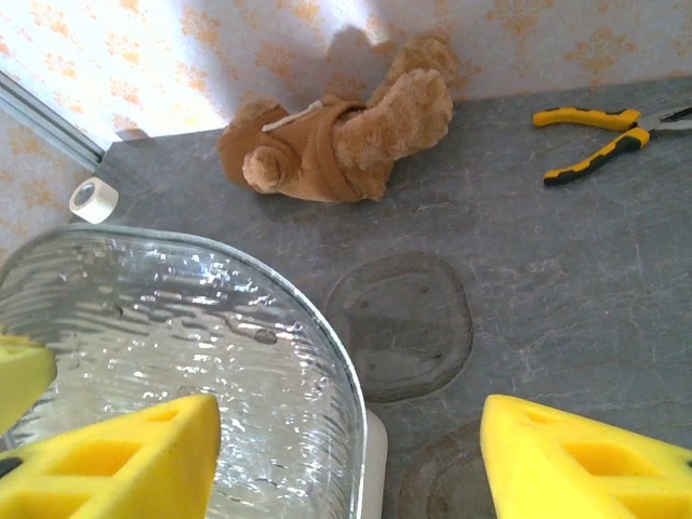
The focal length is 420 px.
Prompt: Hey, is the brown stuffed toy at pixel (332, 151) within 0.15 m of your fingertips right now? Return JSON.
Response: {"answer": false}

